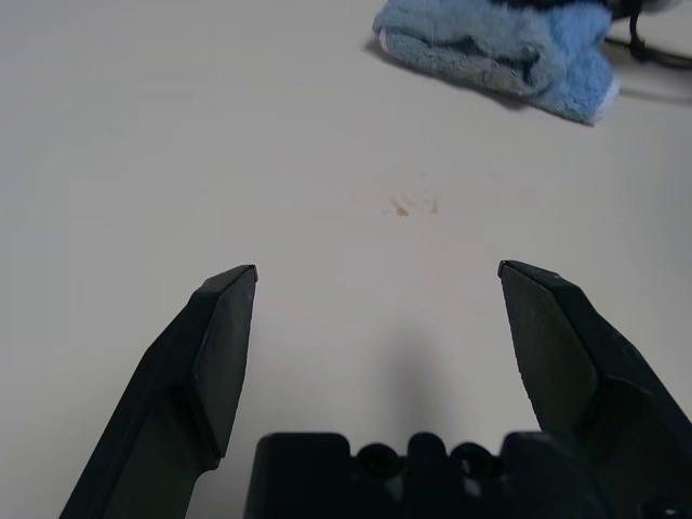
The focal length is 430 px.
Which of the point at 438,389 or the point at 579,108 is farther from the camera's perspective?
the point at 579,108

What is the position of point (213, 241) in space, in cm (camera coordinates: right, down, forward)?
(-6.6, -1.0, 21.4)

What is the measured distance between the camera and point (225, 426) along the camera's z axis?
3.44 inches

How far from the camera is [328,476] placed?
6.2cm

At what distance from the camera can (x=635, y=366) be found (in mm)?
82

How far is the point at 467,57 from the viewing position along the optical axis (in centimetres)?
33.7

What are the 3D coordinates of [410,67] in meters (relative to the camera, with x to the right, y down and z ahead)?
(0.053, -0.160, 0.351)

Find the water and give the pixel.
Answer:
[413,204]

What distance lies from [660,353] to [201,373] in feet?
0.746

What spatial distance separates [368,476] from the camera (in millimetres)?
62

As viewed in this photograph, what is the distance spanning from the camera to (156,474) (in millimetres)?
68

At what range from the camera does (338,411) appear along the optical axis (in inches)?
6.70

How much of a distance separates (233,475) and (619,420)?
4.93 inches

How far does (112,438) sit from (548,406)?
0.087 m

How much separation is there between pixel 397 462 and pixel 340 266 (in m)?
0.155

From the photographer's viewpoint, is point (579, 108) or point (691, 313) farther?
point (579, 108)

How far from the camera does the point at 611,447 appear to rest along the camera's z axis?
0.081 m

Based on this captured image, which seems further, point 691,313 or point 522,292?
point 691,313
